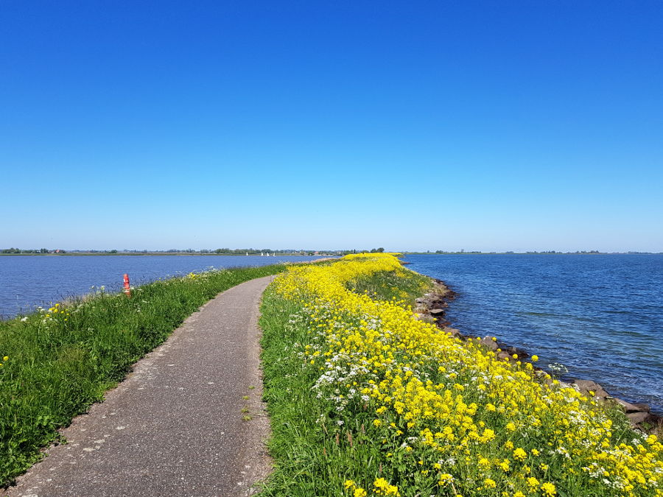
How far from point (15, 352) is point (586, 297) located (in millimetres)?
43061

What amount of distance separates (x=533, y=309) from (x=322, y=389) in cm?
2732

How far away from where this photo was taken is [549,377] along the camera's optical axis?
7320 mm

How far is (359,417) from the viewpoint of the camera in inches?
217

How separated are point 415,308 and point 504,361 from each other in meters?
16.2

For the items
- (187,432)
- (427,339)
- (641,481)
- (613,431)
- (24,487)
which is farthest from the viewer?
(427,339)

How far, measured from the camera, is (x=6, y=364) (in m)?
7.19

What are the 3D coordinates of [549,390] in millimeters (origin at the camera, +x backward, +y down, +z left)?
(-6629, 2797, -4283)

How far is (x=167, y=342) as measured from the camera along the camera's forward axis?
11.0 metres

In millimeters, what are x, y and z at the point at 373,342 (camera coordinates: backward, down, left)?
(-8398, 2332, -1038)

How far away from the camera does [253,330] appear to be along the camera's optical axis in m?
12.8

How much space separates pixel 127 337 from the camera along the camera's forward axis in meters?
9.69

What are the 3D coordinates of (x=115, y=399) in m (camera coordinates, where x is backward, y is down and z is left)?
(-7.07, 3.17, 4.54)

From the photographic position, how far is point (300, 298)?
14969 millimetres

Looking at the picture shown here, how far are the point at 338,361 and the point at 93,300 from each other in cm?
1171

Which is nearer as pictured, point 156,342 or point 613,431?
point 613,431

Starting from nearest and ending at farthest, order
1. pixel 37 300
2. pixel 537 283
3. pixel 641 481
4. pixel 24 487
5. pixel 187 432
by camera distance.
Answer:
1. pixel 641 481
2. pixel 24 487
3. pixel 187 432
4. pixel 37 300
5. pixel 537 283

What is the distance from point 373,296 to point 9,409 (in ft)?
67.0

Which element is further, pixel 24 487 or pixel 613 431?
pixel 613 431

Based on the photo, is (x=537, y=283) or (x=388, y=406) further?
(x=537, y=283)

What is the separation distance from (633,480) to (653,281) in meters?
71.0

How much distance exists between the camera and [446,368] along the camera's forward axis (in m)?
7.52

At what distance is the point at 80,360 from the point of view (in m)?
7.86
